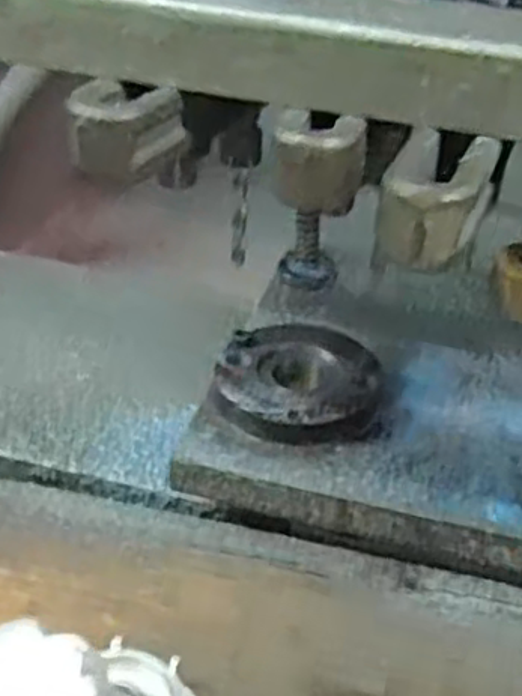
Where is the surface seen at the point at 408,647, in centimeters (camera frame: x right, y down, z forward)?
(7.8, 15.9, 46.0)

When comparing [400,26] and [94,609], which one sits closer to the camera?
[400,26]

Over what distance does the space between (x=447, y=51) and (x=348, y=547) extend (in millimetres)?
323

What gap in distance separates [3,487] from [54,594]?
102 mm

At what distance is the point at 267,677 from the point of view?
45.3cm

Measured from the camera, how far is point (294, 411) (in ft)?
1.765

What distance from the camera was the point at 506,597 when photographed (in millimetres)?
492

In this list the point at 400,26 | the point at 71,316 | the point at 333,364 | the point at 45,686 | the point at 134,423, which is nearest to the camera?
the point at 400,26

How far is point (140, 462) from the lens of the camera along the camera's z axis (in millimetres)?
607

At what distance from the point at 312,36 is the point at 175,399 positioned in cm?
40.0

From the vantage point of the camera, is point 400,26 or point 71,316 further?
point 71,316

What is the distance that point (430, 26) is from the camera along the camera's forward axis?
0.301 metres

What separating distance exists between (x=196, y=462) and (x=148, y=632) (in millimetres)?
102

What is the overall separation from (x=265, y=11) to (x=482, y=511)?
1.019 ft

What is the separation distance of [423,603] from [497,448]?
115mm

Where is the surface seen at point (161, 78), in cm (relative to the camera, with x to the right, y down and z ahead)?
(-3.6, -9.7, 32.6)

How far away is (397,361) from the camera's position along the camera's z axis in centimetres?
60.9

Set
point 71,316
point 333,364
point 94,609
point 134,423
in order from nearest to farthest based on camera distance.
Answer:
point 94,609 < point 333,364 < point 134,423 < point 71,316

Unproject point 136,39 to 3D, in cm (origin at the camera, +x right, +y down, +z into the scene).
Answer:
(-4.4, -10.9, 32.1)

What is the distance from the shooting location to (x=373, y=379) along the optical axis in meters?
0.572

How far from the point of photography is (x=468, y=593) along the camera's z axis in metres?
0.492

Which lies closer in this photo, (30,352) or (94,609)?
(94,609)

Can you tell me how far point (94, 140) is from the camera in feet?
1.025
